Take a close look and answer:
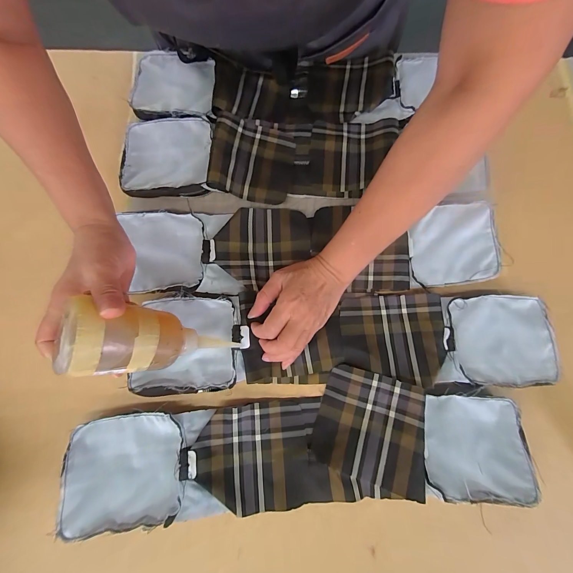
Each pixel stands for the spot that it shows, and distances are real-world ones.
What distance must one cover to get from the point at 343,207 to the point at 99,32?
3.110ft

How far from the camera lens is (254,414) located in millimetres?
345

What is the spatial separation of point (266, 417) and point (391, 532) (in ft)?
0.636

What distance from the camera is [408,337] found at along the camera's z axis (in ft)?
1.198

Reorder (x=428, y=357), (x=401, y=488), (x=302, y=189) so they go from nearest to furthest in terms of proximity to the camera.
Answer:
(x=401, y=488) → (x=428, y=357) → (x=302, y=189)

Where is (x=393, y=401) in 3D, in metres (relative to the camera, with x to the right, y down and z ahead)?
(0.130, 0.140, 0.342)

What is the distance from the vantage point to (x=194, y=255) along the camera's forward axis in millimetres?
378

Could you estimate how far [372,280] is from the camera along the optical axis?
1.246ft

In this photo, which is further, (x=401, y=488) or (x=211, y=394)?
(x=211, y=394)

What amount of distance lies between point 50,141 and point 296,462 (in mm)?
439

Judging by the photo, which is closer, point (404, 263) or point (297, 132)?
point (404, 263)

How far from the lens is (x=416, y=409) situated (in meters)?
0.330

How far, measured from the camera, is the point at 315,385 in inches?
14.23

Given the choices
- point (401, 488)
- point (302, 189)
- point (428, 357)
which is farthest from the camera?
point (302, 189)

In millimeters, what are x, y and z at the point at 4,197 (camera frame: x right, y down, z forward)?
(-456, -143, 456)

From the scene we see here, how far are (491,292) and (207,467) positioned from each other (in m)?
0.419

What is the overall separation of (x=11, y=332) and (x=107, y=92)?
390mm

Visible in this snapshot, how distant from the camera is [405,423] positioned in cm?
32.8

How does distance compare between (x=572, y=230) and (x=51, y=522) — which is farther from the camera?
(x=572, y=230)

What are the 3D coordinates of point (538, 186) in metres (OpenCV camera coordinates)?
(0.417, -0.165, 0.467)

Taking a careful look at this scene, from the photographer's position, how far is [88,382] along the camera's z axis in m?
0.395

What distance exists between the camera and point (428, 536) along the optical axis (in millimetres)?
332

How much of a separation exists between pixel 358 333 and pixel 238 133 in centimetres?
33.2
